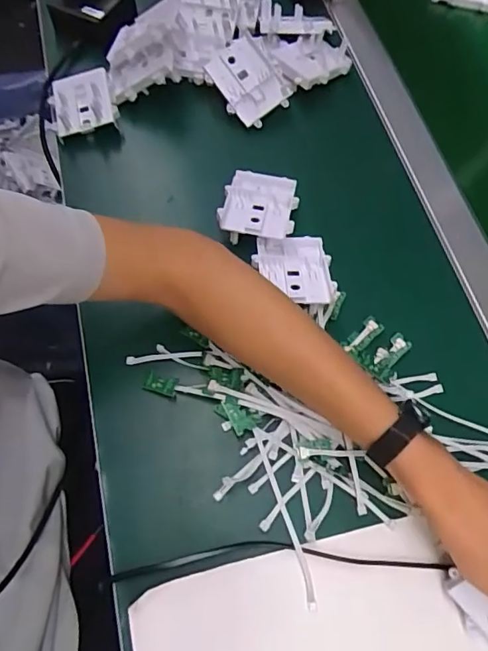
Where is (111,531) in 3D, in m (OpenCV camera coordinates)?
(-0.097, 0.152, 0.365)

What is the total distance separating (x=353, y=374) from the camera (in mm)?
325

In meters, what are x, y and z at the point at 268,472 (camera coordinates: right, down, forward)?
(0.019, 0.114, 0.384)

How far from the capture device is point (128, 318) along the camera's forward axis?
43.0 centimetres

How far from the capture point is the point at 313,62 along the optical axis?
1.774 ft

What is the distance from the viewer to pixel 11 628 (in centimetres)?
41.5

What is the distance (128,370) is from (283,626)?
0.225m

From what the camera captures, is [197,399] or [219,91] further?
[219,91]

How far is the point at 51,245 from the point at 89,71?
11.98 inches

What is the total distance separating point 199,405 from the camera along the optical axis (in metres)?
0.409

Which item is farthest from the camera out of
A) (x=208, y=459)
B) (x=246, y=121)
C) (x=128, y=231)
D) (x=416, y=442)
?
(x=246, y=121)

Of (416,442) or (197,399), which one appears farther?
(197,399)

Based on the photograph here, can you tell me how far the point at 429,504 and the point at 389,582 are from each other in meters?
0.087

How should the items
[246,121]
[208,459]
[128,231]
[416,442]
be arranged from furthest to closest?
[246,121]
[208,459]
[128,231]
[416,442]

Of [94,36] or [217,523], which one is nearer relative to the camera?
[217,523]

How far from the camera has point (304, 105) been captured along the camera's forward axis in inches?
20.99

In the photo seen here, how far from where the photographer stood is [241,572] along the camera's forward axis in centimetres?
35.8

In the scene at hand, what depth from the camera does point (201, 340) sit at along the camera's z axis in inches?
16.73

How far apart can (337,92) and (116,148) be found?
0.248m

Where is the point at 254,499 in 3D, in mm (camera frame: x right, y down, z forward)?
(8, 133, 377)

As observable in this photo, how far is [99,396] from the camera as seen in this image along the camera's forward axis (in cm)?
40.7

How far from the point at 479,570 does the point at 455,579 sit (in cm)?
5.1
